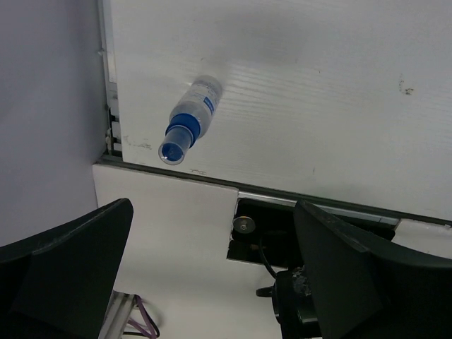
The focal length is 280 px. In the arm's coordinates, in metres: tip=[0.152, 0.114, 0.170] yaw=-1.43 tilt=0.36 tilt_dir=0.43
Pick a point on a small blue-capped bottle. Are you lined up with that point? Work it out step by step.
Small blue-capped bottle: pixel (192, 116)
Spot straight below the gripper: (235, 110)
Offset right in the picture ≈ -0.026 m
Offset up in the picture ≈ 0.024 m, ignoring height (the point only appears below the landing spot because of the viewpoint)
Picture right, in the arm's axes = (cos(yaw), sin(yaw)) = (cos(-1.43), sin(-1.43)) = (0.140, -0.990)
Picture up, in the arm's axes = (-sin(yaw), cos(yaw)) = (0.990, 0.140)
Move = offset right × picture right + offset up × picture up = -0.026 × (0.140, -0.990) + 0.024 × (0.990, 0.140) = (0.020, 0.029) m
Goal = tip + move = (0.152, 0.114) + (0.020, 0.029) = (0.172, 0.143) m
Length of the move = √(0.020² + 0.029²) = 0.035 m
Lined up (within 0.02 m)? 0.035 ≥ 0.02, so no
